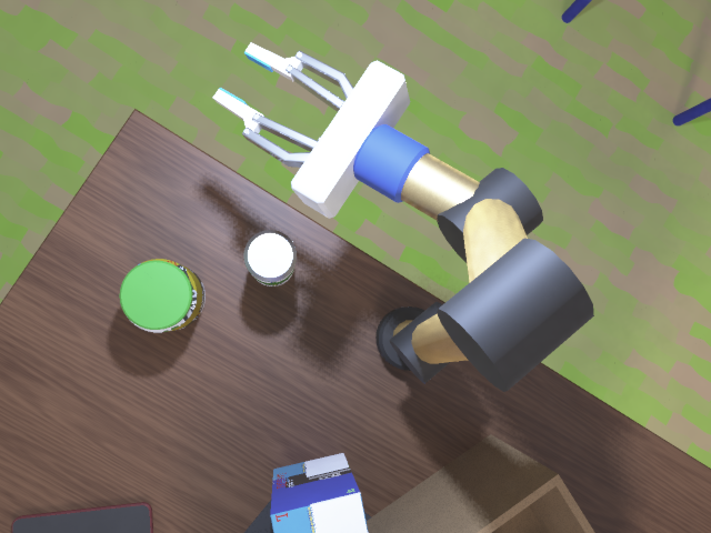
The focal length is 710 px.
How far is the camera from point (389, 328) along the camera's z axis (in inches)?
32.82

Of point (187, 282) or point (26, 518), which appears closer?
point (187, 282)

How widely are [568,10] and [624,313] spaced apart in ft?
2.452

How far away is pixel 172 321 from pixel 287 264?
0.131 metres

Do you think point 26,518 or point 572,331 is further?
point 26,518

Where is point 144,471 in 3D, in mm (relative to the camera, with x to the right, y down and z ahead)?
(-241, 235, 831)

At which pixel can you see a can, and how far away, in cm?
(270,258), 72.7 cm

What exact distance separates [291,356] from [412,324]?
0.660 feet

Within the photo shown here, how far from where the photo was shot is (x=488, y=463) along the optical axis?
78.6 centimetres

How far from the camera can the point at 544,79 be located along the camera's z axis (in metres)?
1.727

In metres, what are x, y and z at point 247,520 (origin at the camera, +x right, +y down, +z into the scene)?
(-0.126, 0.295, 0.838)

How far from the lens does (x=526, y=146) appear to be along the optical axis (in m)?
1.711

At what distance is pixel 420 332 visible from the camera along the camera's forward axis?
0.632m

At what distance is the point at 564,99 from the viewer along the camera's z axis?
1.729m

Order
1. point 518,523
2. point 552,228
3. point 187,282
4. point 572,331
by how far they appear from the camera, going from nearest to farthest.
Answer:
point 572,331
point 187,282
point 518,523
point 552,228

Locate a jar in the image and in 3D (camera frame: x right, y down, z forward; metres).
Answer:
(161, 295), at (-0.197, 0.030, 0.739)

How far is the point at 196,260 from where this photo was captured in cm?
85.2

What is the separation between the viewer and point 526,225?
1.789 ft

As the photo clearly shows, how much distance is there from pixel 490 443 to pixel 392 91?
1.513 ft
